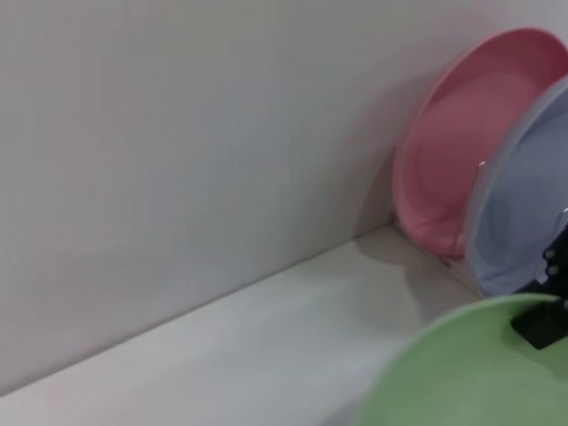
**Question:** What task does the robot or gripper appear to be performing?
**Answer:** It appears to be handling a plate near a rack that holds other plates.

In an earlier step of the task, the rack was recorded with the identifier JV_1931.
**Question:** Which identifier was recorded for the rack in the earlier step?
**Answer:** JV_1931

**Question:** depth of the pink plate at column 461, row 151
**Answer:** ~0.463 metres

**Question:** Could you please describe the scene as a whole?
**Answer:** A plain, pale wall meets a white surface that occupies much of the view. On the right, two plates stand upright side by side, while another plate lies in the foreground beside a dark gripper. The image is somewhat blurry.

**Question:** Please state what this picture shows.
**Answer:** The picture shows several colored plates near a pale wall, with part of a black gripper visible at the right edge.

